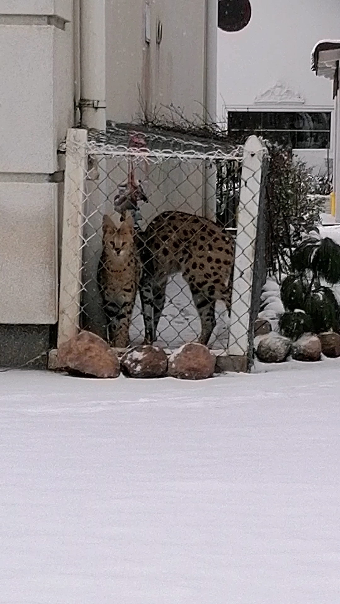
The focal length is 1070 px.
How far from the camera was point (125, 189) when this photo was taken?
23.8 feet

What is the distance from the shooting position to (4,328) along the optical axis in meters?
5.91

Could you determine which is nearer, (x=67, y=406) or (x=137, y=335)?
(x=67, y=406)

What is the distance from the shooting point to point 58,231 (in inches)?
232

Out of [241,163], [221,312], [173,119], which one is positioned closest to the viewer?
[241,163]

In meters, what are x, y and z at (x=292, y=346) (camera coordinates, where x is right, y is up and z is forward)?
(0.74, -0.27, 6.45)

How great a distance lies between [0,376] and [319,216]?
365 inches

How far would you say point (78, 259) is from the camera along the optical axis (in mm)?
5848

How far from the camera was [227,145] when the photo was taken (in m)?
6.36

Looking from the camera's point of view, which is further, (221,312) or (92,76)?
(221,312)

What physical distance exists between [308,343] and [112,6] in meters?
3.00

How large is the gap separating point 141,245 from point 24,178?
1.03 meters

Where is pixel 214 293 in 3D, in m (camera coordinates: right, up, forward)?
(0.27, 0.05, 6.44)

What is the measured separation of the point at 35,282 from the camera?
5.81m

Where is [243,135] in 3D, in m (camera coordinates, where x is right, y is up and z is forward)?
(0.61, 1.39, 8.88)

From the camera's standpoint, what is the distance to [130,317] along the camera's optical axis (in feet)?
20.4

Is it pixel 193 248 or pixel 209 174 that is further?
pixel 209 174

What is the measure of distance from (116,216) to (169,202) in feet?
12.5

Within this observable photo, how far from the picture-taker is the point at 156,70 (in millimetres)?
10234

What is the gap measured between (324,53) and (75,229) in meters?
13.8

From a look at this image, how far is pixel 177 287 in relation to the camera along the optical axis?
29.2ft

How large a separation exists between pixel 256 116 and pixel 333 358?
1894cm

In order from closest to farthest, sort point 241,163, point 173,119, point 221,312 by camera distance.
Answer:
point 241,163
point 221,312
point 173,119
